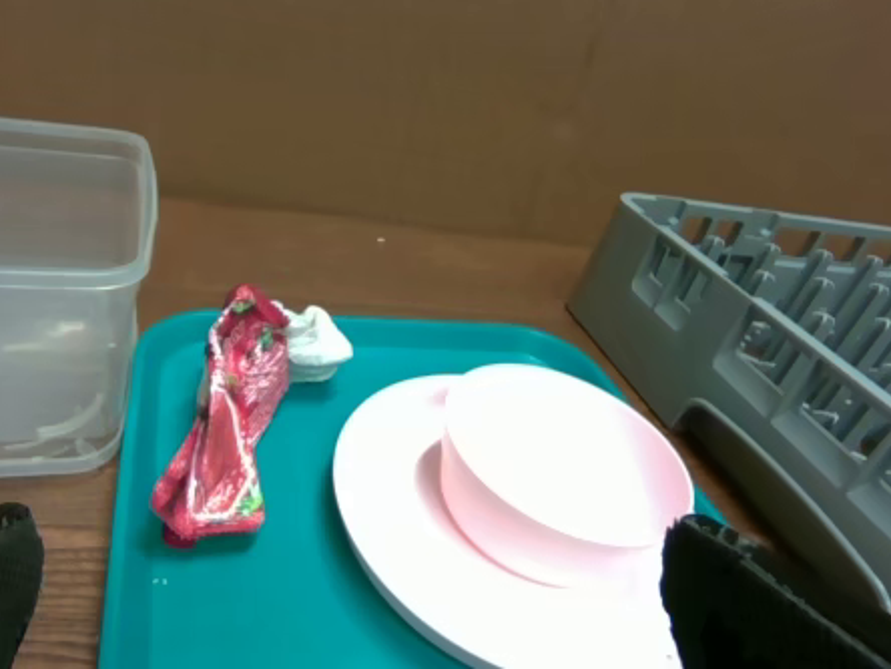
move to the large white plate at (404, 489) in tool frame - 2.5cm right, 14.8cm down, 17.9cm forward
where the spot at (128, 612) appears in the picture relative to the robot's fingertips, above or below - below
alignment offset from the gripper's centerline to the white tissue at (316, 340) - 2.2cm left, 10.6cm down
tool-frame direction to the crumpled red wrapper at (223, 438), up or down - down
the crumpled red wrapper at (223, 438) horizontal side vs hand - left
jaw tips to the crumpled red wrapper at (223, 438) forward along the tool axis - 17.3cm
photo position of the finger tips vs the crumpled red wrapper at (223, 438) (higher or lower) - lower
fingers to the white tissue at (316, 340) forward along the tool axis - 25.4cm
